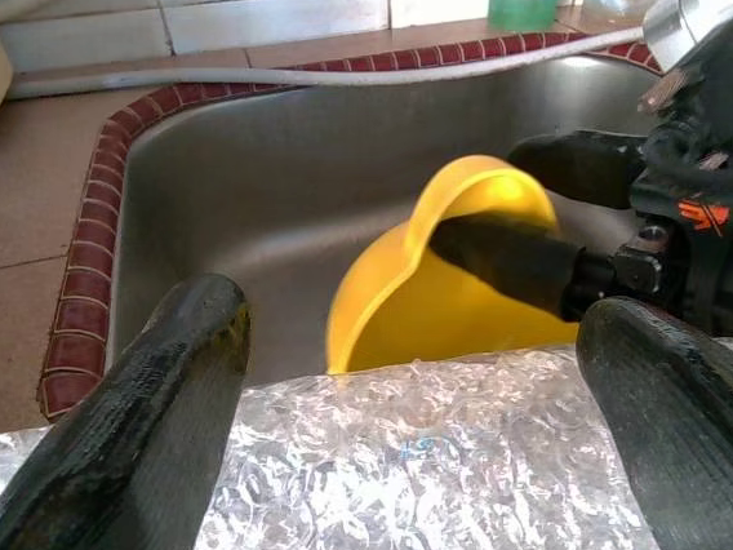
Could you estimate how far the spot at (311, 478) is from the camera?
1) 5.7cm
2) 10.9cm
2) 10.9cm
the camera and the spot at (404, 519) more than 5.4cm apart?
1) Yes
2) No
1) Yes
the spot at (30, 288) vs the spot at (392, 41), which is further away
1) the spot at (392, 41)
2) the spot at (30, 288)
1) the spot at (392, 41)
Am I right that the spot at (663, 213) is closer to the camera than the spot at (585, 112), or not?
1) No
2) Yes
2) Yes
How far does the spot at (332, 496) lie from the point of view of this shot?
1) 72.3cm
2) 38.1cm
3) 10.6cm
4) 20.1cm
3) 10.6cm
How far would I have to move to get from the spot at (392, 41) to the spot at (663, 213) in a straight line?
1) 35.5cm
2) 7.3cm
3) 78.1cm
4) 16.1cm
1) 35.5cm
What is the distance between the spot at (585, 112) and the spot at (404, 519), measured point to point?
1) 43.2cm
2) 20.9cm
1) 43.2cm
